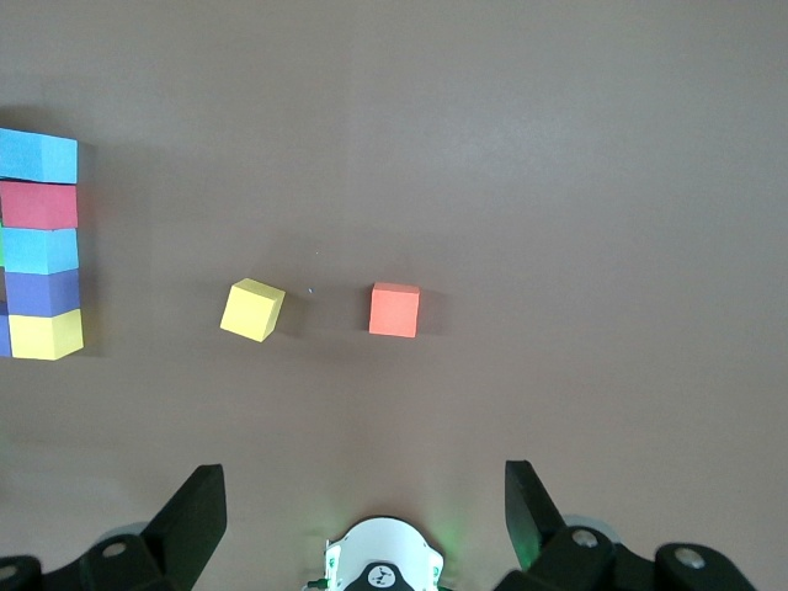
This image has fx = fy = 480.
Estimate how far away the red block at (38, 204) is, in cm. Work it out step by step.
Actual size: about 5.8 cm
Opposite edges: (37, 228), (40, 183)
Apparent size = sqrt((40 - 37)^2 + (228 - 183)^2) = 45 px
Depth = focal length * actual size / apparent size = 480 * 5.8 / 45 = 61.9 cm
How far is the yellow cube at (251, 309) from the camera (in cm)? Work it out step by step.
Actual size: about 7.3 cm
Opposite edges: (243, 335), (260, 284)
Apparent size = sqrt((260 - 243)^2 + (335 - 284)^2) = 54 px
Depth = focal length * actual size / apparent size = 480 * 7.3 / 54 = 64.9 cm
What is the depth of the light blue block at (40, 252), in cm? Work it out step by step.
Actual size: about 5.7 cm
Opposite edges: (40, 230), (40, 273)
Apparent size = 273 - 230 = 43 px
Depth = focal length * actual size / apparent size = 480 * 5.7 / 43 = 63.6 cm
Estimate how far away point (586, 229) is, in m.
0.654
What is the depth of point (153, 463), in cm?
75.4
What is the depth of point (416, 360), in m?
0.702
